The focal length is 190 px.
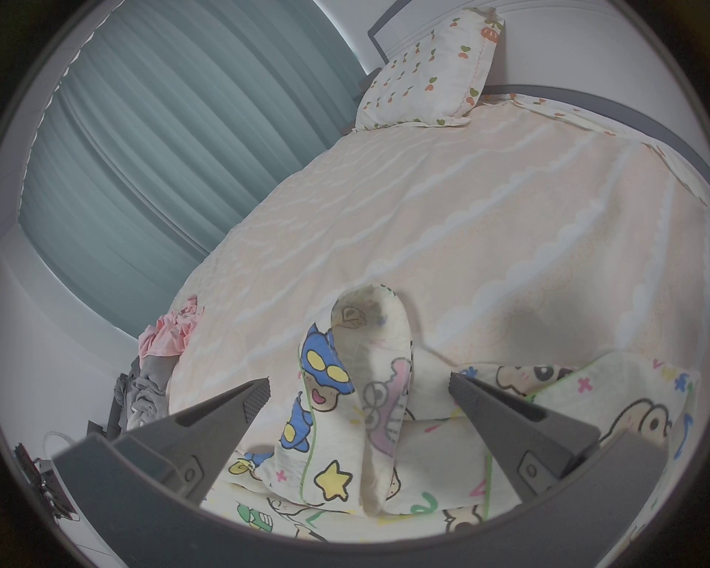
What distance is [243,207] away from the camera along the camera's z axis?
3.836 feet

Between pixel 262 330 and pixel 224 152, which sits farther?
pixel 224 152

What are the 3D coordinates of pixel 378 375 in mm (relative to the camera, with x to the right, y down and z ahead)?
(13, 49, 97)

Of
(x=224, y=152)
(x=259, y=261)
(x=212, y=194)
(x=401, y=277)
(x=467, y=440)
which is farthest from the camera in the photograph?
(x=212, y=194)

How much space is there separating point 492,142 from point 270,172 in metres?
1.288

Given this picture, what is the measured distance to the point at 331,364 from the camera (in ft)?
0.297

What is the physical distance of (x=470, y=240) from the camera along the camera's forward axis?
137 mm

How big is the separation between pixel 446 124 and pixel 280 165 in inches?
44.38

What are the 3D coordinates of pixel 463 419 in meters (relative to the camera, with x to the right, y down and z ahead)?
(0.050, 0.062, 0.070)

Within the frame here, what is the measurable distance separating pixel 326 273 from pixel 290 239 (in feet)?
0.529

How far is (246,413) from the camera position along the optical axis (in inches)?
2.55

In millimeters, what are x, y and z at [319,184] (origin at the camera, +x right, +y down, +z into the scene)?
(-93, -261, 463)

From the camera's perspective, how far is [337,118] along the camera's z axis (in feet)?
3.377

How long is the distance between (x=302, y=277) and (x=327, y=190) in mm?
254

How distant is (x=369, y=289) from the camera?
122mm

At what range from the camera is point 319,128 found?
1026 mm

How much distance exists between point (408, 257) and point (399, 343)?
0.267 feet

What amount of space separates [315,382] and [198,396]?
10.51 inches

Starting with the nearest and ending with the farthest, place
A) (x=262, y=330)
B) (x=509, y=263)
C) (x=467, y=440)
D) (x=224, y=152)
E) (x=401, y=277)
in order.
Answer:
(x=467, y=440), (x=509, y=263), (x=401, y=277), (x=262, y=330), (x=224, y=152)

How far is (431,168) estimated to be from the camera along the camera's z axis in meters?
0.225

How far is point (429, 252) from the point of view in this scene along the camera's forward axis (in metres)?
0.152

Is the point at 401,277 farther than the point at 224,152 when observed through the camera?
No
